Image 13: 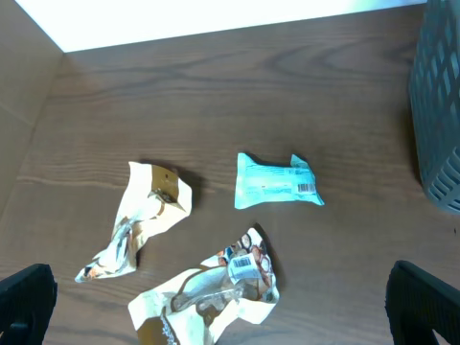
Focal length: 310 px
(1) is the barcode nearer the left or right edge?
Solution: right
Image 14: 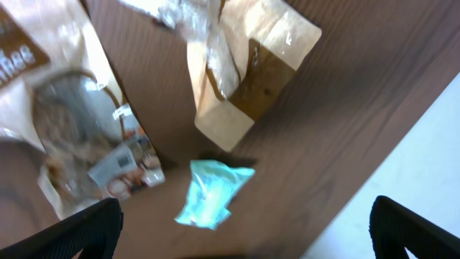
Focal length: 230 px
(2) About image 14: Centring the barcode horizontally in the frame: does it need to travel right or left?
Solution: right
